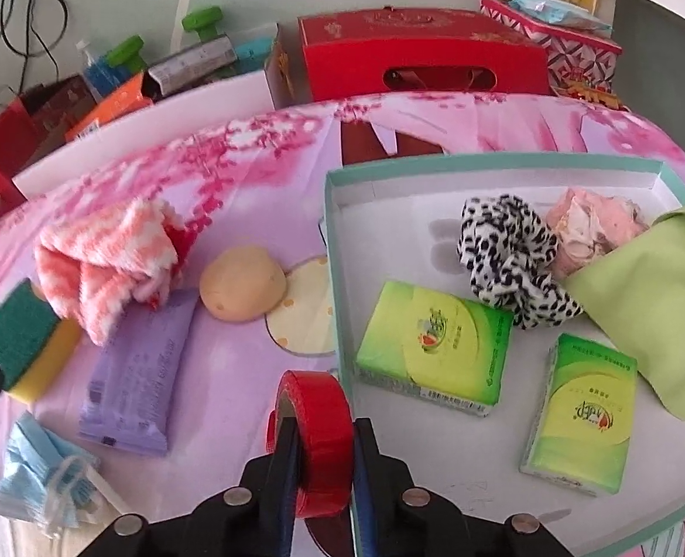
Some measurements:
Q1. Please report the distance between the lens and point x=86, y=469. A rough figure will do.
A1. 13 centimetres.

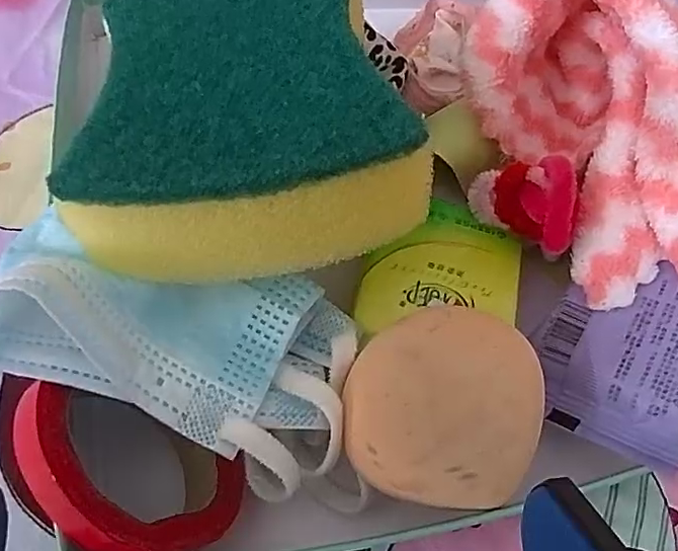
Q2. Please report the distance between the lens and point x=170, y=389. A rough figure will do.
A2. 13 centimetres.

